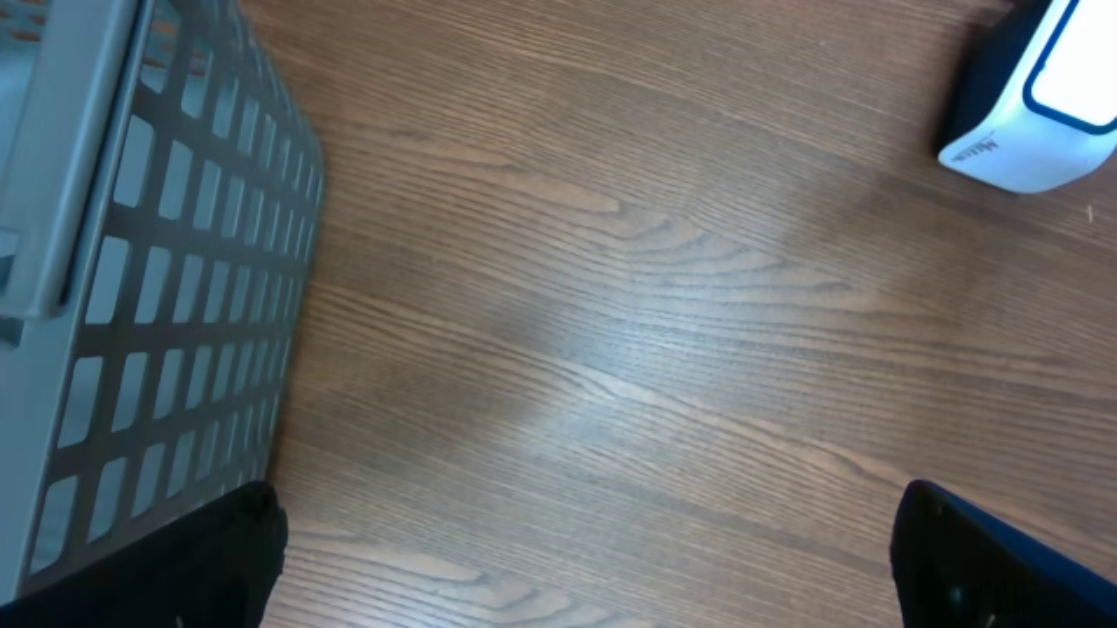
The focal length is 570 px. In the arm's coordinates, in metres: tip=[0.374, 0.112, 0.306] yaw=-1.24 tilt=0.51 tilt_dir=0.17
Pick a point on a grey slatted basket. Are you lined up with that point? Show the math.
Grey slatted basket: pixel (161, 150)
Spot straight below the gripper: (520, 382)
Gap right in the image ≈ -0.114 m
Gap up in the image ≈ 0.086 m
Image right, in the arm's axes = (cos(yaw), sin(yaw)) = (cos(-1.24), sin(-1.24)) = (0.325, -0.946)
Image up, in the arm's axes = (-sin(yaw), cos(yaw)) = (0.946, 0.325)
Move = gap right × image right + gap up × image up = -0.114 × (0.325, -0.946) + 0.086 × (0.946, 0.325) = (0.044, 0.136) m
New position = tip + move = (0.374, 0.112) + (0.044, 0.136) = (0.418, 0.248) m
Distance to move = √(0.044² + 0.136²) = 0.143 m
Lined up (within 0.02 m)? 0.143 ≥ 0.02, so no
